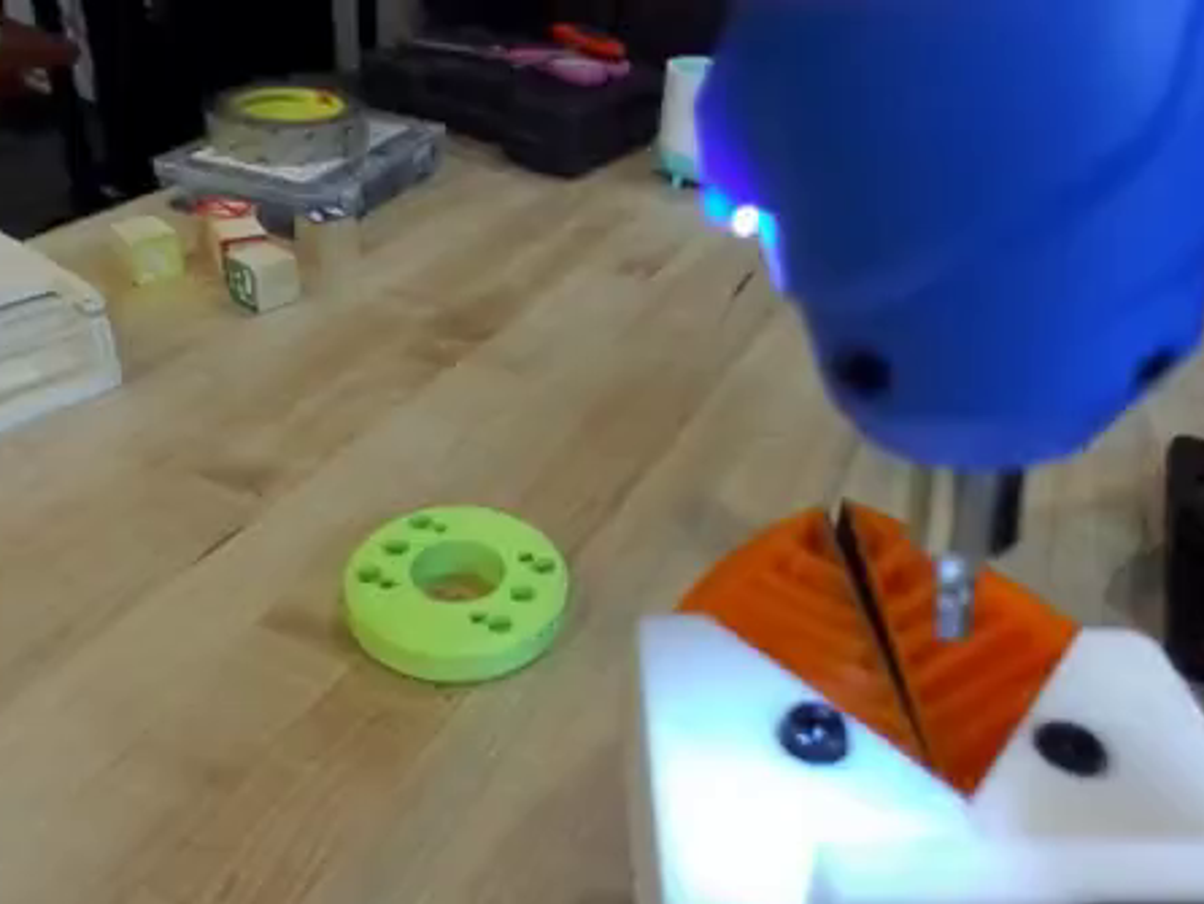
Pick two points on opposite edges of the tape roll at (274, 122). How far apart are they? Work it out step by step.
Real span ≈ 10.7 cm
Edge pixels: (209, 125), (365, 125)
Span in pixels = 365 - 209 = 156 px
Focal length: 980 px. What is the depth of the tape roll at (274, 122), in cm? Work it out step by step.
Distance = focal length × real span / span in pixels = 980 × 10.7 / 156 = 67.2 cm
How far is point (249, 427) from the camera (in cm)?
49.2
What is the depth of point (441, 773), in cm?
33.8
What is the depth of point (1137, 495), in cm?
51.8
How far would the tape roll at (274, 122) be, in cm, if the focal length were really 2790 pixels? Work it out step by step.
Distance = focal length × real span / span in pixels = 2790 × 10.7 / 156 = 191.4 cm
